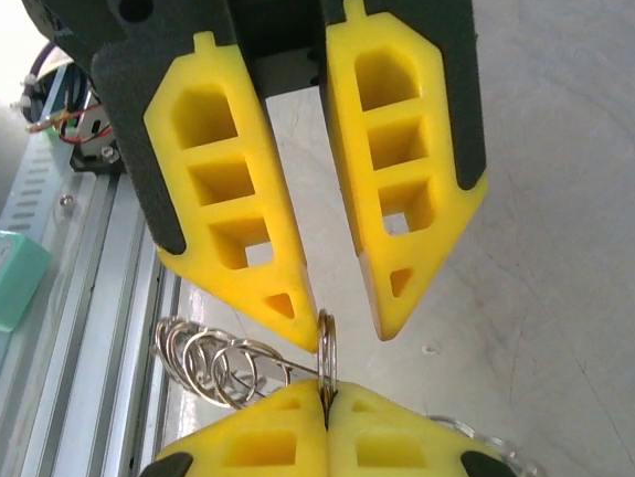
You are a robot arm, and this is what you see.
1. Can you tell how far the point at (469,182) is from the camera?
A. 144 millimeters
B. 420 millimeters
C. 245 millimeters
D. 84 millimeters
D. 84 millimeters
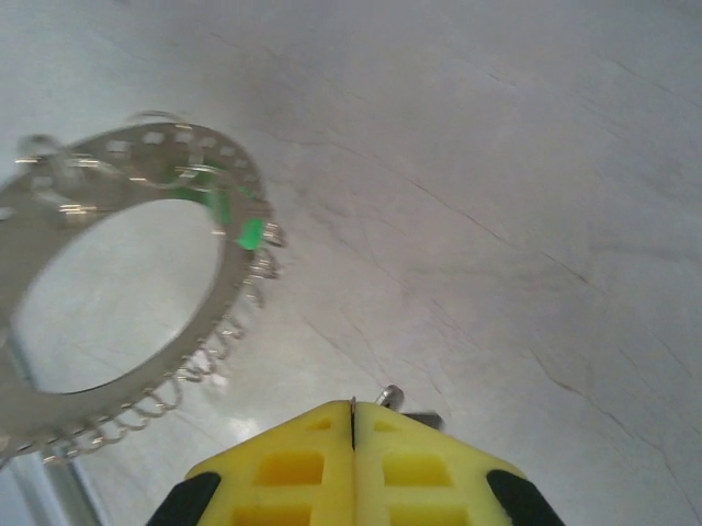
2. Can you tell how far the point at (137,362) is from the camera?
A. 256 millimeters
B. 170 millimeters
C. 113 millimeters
A. 256 millimeters
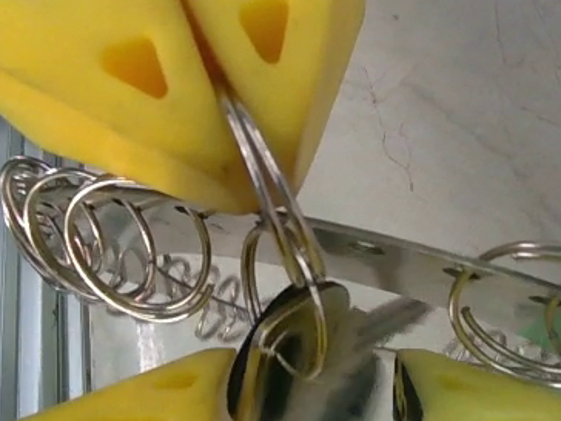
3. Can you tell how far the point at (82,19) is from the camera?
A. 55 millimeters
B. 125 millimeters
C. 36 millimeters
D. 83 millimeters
A. 55 millimeters
